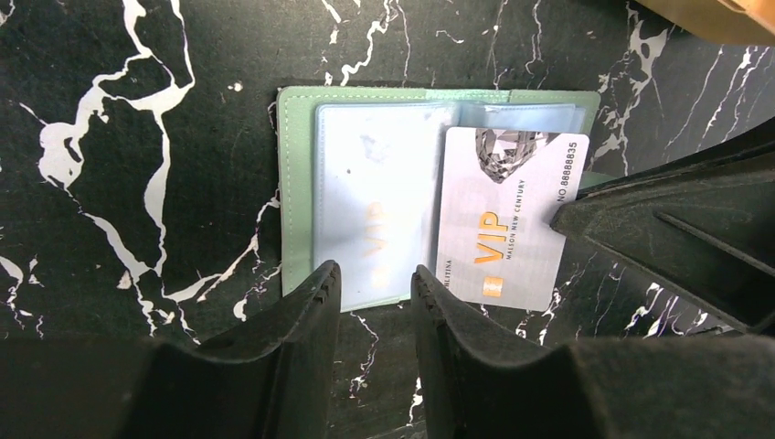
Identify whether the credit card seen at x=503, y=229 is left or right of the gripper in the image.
Should be right.
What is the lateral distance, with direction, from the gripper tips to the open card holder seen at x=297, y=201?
3.0 cm to the left, approximately.
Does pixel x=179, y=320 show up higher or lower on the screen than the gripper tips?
In the photo, pixel x=179, y=320 appears lower than the gripper tips.
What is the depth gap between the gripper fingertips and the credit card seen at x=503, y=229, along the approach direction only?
Approx. 2.5 cm.
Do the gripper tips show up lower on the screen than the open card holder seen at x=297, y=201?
Yes.
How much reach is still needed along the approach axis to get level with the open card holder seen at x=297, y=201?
Roughly 2.4 cm ahead of the tips.
